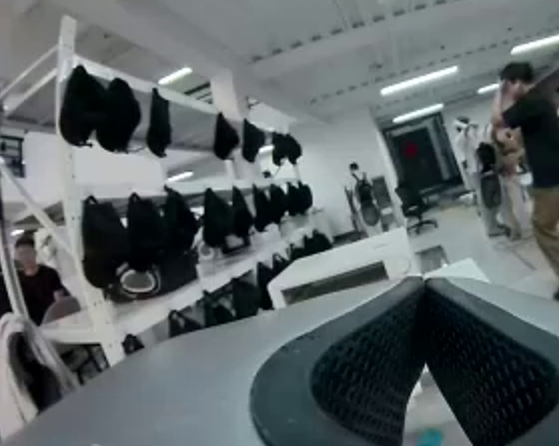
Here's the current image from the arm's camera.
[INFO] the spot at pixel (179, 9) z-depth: 224.1 centimetres
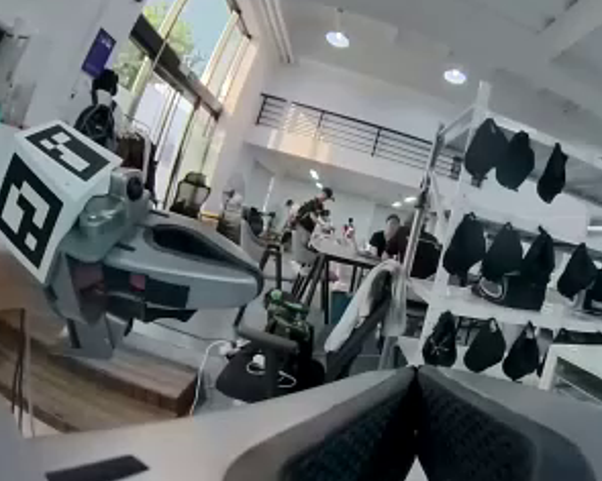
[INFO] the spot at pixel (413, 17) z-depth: 172.4 centimetres
